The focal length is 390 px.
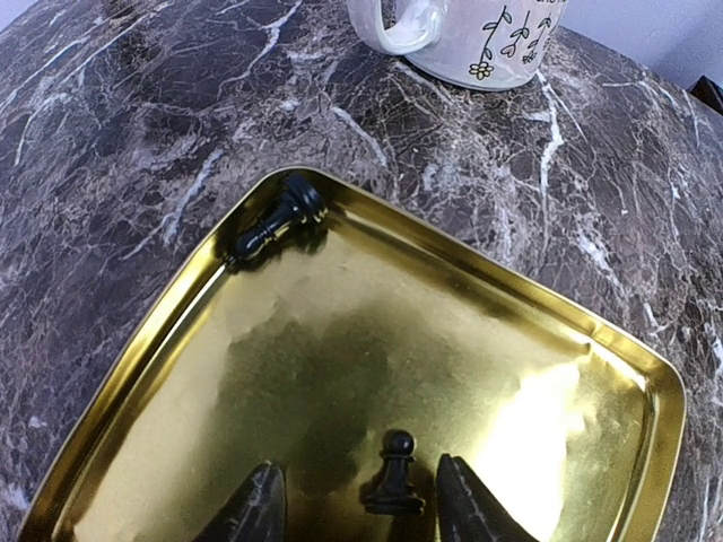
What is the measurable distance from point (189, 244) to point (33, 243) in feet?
0.255

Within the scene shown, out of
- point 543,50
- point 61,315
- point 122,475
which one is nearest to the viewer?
point 122,475

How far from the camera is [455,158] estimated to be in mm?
157

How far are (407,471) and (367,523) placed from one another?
20 millimetres

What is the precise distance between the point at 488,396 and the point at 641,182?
152 mm

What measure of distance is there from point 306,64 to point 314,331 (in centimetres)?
14.0

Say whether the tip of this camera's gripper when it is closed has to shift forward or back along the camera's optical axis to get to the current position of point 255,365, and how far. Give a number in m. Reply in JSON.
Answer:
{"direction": "forward", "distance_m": 0.020}

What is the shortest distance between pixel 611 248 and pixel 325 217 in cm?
12.3

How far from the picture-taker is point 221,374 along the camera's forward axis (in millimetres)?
111

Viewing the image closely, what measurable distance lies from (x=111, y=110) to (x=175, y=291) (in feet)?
0.400

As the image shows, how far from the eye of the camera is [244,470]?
0.324 ft

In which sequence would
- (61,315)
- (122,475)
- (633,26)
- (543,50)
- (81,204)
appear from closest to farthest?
(122,475) → (61,315) → (81,204) → (543,50) → (633,26)

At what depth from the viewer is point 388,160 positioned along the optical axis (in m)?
0.153

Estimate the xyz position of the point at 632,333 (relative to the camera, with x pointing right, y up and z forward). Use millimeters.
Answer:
(113, -25, 127)

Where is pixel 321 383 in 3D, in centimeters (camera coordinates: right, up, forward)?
(-0.9, -3.3, 11.2)

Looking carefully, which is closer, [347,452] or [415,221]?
[347,452]

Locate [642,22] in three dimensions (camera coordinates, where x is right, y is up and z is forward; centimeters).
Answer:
(28.5, 24.6, 24.9)

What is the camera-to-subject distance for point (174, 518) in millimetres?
90

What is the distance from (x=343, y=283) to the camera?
0.415 ft

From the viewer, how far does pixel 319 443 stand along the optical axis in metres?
0.104

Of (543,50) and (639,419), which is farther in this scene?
(543,50)

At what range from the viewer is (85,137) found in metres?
0.153

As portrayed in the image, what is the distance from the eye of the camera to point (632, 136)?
182 mm

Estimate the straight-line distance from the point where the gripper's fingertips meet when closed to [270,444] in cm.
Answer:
2.8

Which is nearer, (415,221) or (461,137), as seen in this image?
(415,221)

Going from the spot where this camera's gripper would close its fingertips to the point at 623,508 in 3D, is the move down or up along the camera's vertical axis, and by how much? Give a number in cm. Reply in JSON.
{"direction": "down", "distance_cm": 2.9}

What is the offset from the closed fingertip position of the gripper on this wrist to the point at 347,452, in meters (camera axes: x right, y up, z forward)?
(-0.004, 0.002, 0.011)
